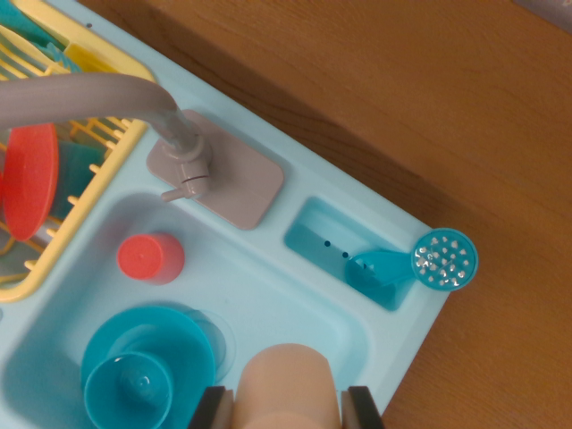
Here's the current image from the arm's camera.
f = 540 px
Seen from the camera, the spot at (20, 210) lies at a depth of 38.5 cm.
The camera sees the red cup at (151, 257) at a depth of 37.2 cm.
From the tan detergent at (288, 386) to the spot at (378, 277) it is 27.0 cm.
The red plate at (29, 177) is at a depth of 38.2 cm.
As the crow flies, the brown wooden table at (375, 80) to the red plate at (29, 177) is 29.1 cm.
